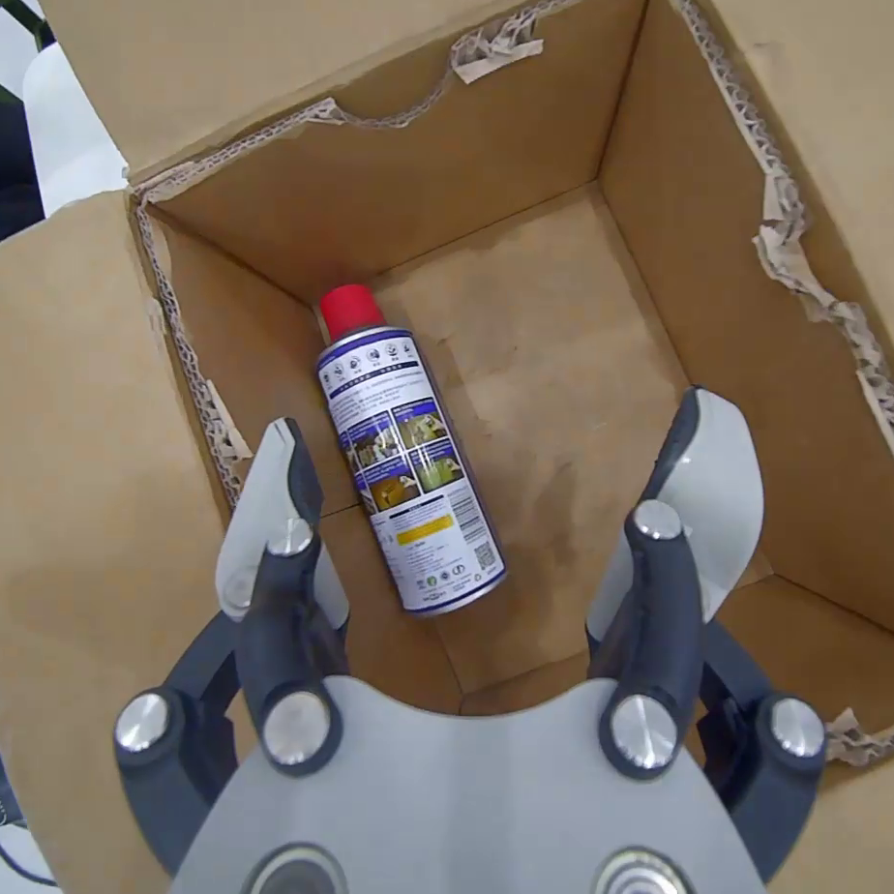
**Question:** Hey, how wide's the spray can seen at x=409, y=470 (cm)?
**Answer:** 6.0 centimetres

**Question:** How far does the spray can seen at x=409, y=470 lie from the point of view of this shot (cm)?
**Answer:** 24.7 centimetres

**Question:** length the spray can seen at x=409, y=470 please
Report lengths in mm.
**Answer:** 194 millimetres

